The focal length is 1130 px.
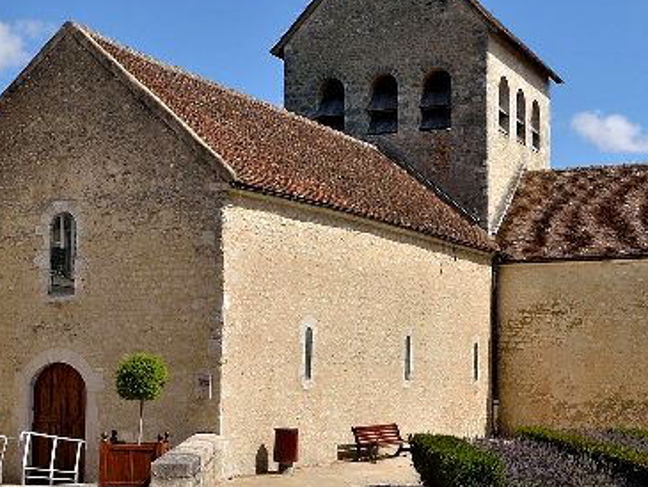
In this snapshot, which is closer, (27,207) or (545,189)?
(27,207)

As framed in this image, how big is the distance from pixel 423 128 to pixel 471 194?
77.9 inches

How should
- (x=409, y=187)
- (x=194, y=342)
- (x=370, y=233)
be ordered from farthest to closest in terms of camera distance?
(x=409, y=187), (x=370, y=233), (x=194, y=342)

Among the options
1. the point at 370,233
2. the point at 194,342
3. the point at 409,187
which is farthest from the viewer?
the point at 409,187

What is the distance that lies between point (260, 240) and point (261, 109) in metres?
5.76

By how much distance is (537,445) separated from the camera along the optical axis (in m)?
17.1

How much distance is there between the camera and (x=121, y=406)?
17010 millimetres

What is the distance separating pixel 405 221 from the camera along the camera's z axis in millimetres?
20855

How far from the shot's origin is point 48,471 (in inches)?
684

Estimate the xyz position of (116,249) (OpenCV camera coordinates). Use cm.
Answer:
(-319, 10, 1738)

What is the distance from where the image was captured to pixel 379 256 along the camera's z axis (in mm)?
20195

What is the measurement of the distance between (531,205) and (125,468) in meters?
15.0

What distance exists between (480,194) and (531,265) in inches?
91.3

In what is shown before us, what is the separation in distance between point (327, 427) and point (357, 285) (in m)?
2.54

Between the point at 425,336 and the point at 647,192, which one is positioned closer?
the point at 425,336

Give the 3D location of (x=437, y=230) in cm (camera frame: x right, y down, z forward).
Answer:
(222, -26, 2214)

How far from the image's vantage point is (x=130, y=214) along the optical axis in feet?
56.6

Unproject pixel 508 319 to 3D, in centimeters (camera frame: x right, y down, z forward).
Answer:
(407, 166, 2500)

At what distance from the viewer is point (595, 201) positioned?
86.6 ft

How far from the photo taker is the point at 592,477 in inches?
534

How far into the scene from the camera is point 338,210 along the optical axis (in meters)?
18.6

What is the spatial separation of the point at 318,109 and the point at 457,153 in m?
3.76

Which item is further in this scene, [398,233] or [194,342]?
[398,233]
